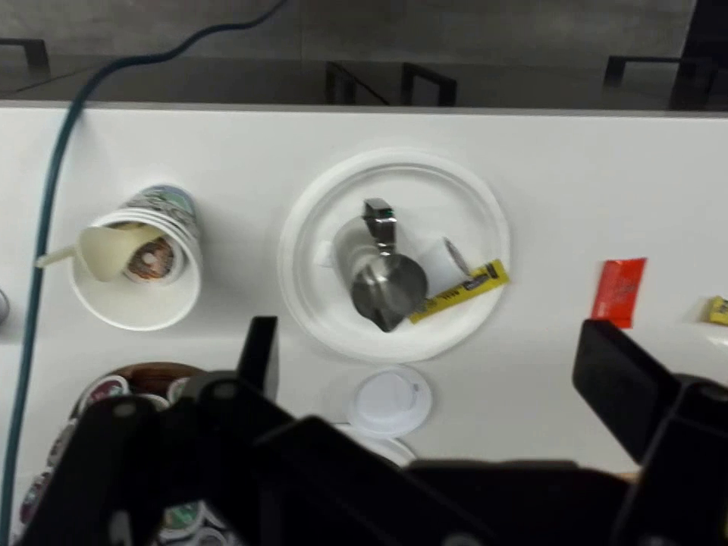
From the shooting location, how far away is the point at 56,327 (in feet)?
1.735

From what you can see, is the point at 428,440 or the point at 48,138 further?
the point at 428,440

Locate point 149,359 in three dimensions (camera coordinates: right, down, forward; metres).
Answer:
(-0.221, 0.090, 0.557)

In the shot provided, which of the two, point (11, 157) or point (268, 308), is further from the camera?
point (268, 308)

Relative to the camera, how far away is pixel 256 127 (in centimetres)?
47.8

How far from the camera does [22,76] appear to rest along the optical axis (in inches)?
30.82

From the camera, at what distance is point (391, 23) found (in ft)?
4.110

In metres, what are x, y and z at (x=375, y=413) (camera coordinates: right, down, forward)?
(0.012, 0.155, 0.613)

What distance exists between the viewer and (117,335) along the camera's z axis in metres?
0.541

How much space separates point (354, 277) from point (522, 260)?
207 mm

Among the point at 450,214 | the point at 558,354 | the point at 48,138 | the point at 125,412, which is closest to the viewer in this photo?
the point at 125,412

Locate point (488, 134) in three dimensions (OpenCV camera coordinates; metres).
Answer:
(0.112, -0.125, 0.515)

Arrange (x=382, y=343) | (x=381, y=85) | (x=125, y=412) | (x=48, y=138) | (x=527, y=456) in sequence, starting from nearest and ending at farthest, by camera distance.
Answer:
(x=125, y=412)
(x=48, y=138)
(x=382, y=343)
(x=527, y=456)
(x=381, y=85)

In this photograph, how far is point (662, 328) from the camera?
641mm

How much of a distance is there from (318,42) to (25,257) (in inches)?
36.41

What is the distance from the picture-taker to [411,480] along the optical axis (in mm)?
83

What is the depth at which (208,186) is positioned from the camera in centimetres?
49.3

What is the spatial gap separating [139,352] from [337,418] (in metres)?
0.227

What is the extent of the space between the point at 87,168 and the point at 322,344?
0.921ft

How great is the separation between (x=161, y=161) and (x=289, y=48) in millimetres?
862

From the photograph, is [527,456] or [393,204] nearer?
[393,204]

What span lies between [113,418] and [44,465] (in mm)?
611

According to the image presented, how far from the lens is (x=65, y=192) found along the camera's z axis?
1.561ft
